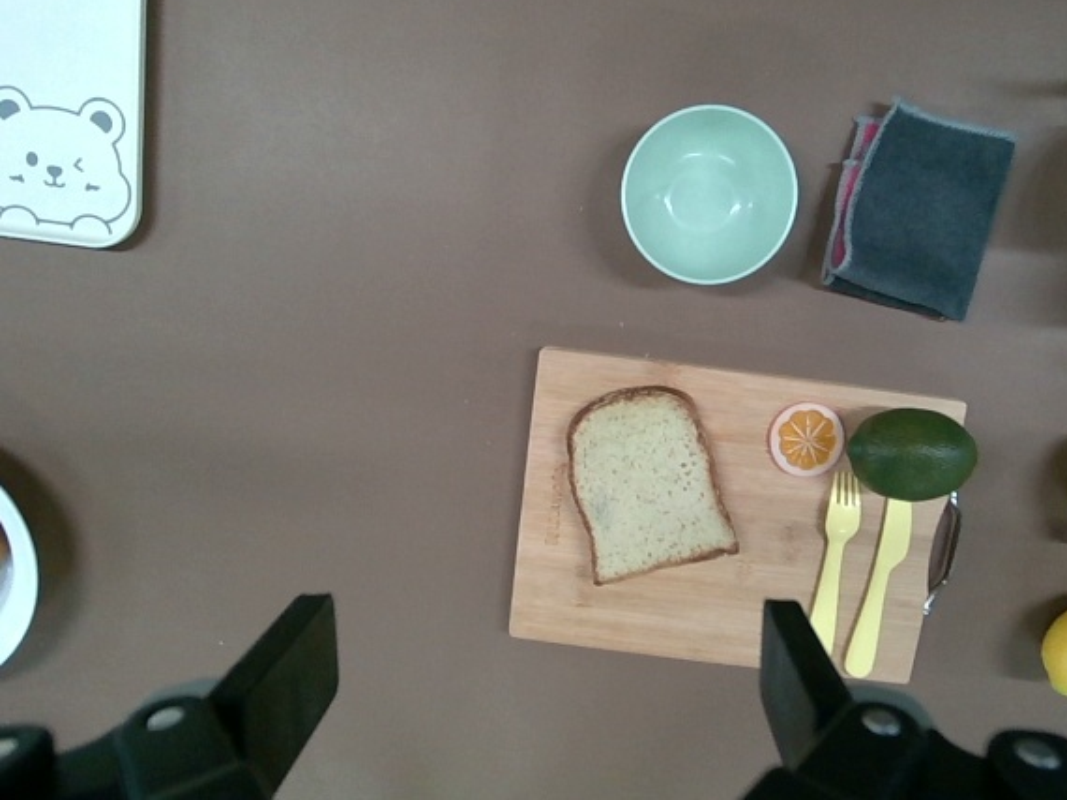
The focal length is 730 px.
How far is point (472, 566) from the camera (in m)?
0.594
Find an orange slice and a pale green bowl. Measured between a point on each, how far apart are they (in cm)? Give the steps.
Orange slice: at (805, 433), depth ≈ 55.6 cm
Pale green bowl: at (708, 195), depth ≈ 54.0 cm
Difference in the image plane ≈ 19.5 cm
Depth difference = 55.6 - 54.0 = 1.6 cm
Distance = sqrt(difference in the image plane^2 + depth difference^2) = sqrt(19.5^2 + 1.6^2) = 19.6 cm
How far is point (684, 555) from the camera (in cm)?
57.7
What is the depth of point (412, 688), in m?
0.609
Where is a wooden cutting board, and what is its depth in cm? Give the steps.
Pixel: (697, 611)
Edge pixels: (715, 661), (753, 375)
Apparent size = sqrt((753 - 715)^2 + (661 - 375)^2) = 289 px
Physical size ≈ 23.9 cm
Distance = focal length * physical size / apparent size = 730 * 23.9 / 289 = 60.4 cm
